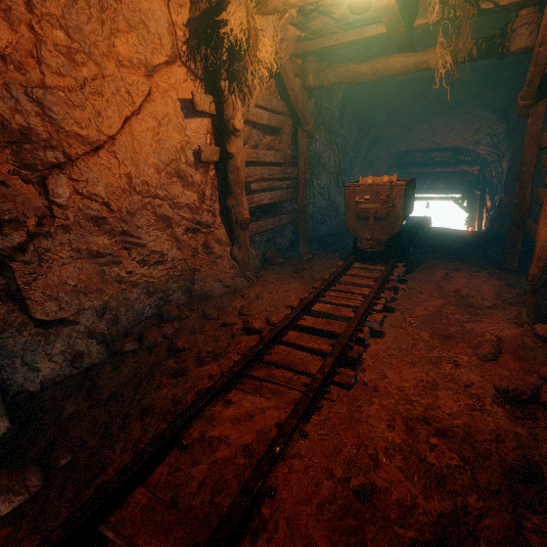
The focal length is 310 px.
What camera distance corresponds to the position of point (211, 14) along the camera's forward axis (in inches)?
162

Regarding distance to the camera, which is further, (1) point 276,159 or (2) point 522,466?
(1) point 276,159

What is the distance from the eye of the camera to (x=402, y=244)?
6590mm

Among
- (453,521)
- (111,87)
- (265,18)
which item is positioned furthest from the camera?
(265,18)

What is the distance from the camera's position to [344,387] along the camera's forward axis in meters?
2.68

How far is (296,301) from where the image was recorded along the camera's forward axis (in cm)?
428

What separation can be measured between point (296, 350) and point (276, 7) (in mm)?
4544

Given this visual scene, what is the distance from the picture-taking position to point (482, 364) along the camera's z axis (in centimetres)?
307

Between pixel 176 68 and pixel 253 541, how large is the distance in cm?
522

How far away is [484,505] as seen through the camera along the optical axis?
1819 mm

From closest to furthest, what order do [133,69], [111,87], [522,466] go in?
[522,466] < [111,87] < [133,69]

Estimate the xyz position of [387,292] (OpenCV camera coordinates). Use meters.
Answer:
(1.64, 0.26, 4.43)

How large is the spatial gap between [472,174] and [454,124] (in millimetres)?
4450

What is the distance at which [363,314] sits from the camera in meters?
3.75

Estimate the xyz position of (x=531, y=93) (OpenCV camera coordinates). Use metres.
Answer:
(3.97, -2.77, 4.66)

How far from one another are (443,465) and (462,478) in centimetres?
11

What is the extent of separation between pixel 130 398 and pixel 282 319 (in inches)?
66.6

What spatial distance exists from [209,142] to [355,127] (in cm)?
843

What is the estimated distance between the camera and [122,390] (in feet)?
10.1

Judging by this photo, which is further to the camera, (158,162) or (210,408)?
(158,162)

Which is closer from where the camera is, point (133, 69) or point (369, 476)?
point (369, 476)

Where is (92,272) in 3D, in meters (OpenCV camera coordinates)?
(-2.16, -0.02, 3.80)

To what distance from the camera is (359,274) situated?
5229 mm
